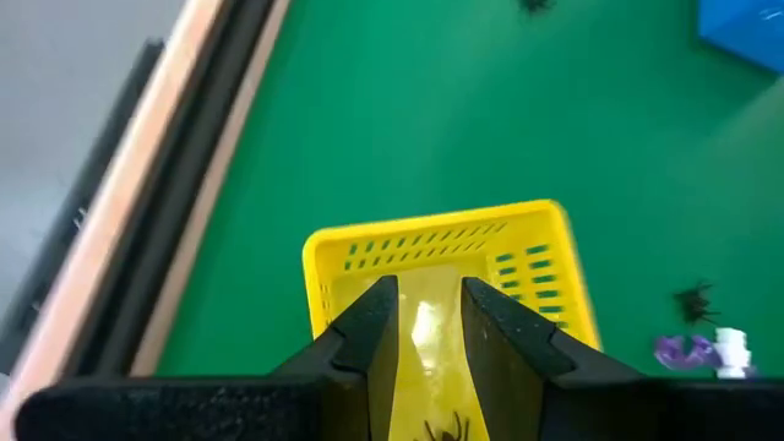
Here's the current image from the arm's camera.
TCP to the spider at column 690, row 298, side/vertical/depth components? Right 174 mm, down 72 mm, forward 119 mm.
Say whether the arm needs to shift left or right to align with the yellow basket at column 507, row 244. Right.
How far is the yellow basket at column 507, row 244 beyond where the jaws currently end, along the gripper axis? 86 mm.
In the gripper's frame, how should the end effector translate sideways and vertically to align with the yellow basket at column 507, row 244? Right 46 mm, down 21 mm.
